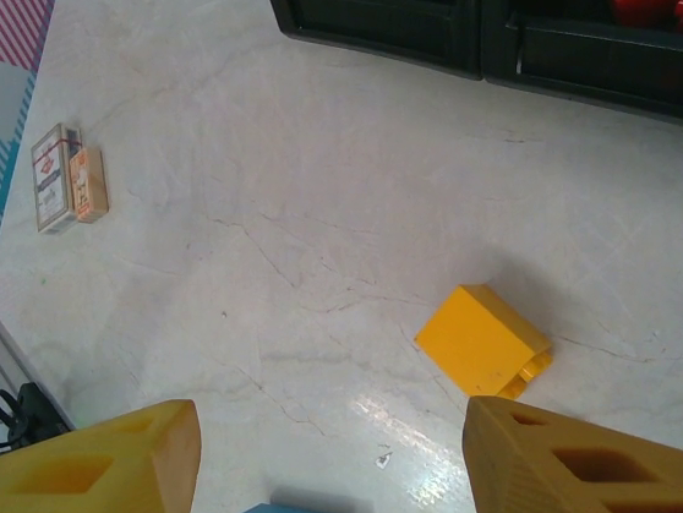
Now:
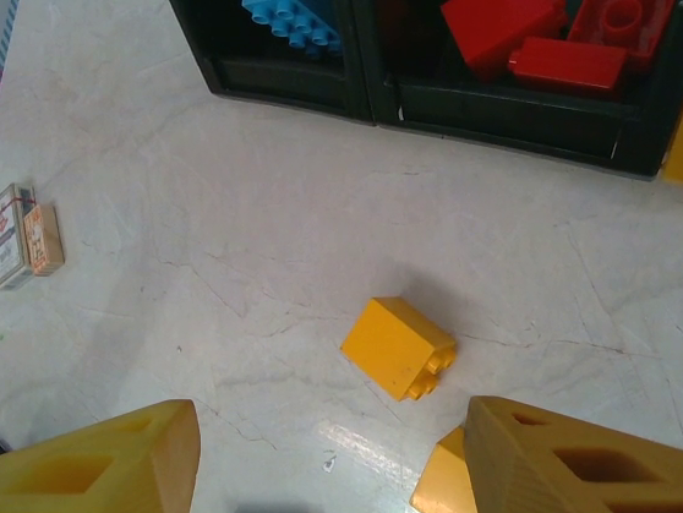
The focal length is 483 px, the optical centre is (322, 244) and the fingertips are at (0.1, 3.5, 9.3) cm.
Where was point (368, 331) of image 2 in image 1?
[449, 322]
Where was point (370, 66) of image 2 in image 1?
[490, 3]
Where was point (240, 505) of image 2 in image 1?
[279, 486]
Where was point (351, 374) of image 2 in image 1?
[418, 365]
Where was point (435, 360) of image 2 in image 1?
[531, 367]
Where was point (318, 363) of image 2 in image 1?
[380, 348]
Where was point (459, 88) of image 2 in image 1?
[608, 35]
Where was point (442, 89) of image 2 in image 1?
[584, 36]
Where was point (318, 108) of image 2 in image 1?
[410, 54]
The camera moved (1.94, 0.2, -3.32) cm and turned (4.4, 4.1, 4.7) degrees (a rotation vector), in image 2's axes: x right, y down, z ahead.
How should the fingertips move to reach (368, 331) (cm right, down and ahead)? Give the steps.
Same point in image 1: (449, 322)
Lens distortion: small
Without the rotation = (449, 322) rotated by (-4.4, -4.1, -4.7) degrees = (422, 350)
Shift in x = 422 - 368 = 54 px
Pixels from centre = 422 - 322 = 100 px
Depth = (focal length * move right - pixels from centre * move ahead) / shift = (483 * 1.94 - 100 * (-3.32)) / 54 = (937.02 - (-332)) / 54 = 1269.02 / 54 = 23.5 cm
Right of the camera = (x - centre x) * depth / focal length = (368 - 322) * 23.5 / 483 = 2.2 cm
Down from the camera = (y - centre y) * depth / focal length = (331 - 244) * 23.5 / 483 = 4.2 cm
Offset = (right, down, depth) - fingertips = (2.2, 4.2, 23.5) - (0.1, 3.5, 9.3) = (2.1, 0.7, 14.2) cm
Between the fingers? no
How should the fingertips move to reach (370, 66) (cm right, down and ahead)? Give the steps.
Same point in image 1: (490, 3)
Lens distortion: small
Without the rotation = (490, 3) rotated by (-4.4, -4.1, -4.7) degrees = (430, 41)
Shift in x = 430 - 370 = 60 px
Pixels from centre = 430 - 322 = 108 px
Depth = (focal length * move right - pixels from centre * move ahead) / shift = (483 * 1.94 - 108 * (-3.32)) / 60 = (937.02 - (-358.56)) / 60 = 1295.58 / 60 = 21.6 cm
Right of the camera = (x - centre x) * depth / focal length = (370 - 322) * 21.6 / 483 = 2.1 cm
Down from the camera = (y - centre y) * depth / focal length = (66 - 244) * 21.6 / 483 = -8.0 cm
Offset = (right, down, depth) - fingertips = (2.1, -8.0, 21.6) - (0.1, 3.5, 9.3) = (2.0, -11.5, 12.3) cm
Between the fingers? no
